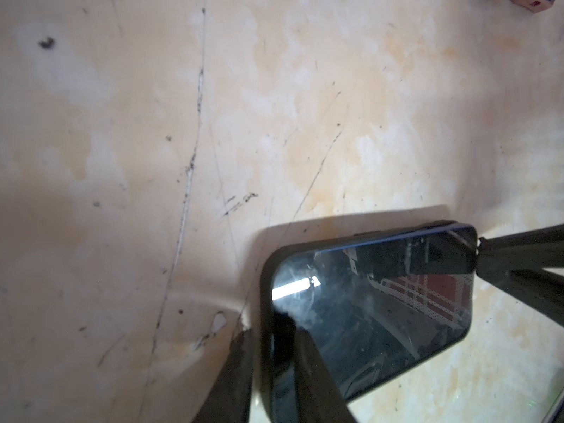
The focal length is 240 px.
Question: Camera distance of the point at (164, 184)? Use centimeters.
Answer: 8.1

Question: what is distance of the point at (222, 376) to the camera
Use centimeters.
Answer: 6.9

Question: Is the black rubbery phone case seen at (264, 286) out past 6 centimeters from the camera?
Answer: yep

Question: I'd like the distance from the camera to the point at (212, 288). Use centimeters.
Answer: 9.1

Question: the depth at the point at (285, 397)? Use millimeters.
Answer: 95

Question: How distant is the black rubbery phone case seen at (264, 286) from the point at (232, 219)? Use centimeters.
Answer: 2.8

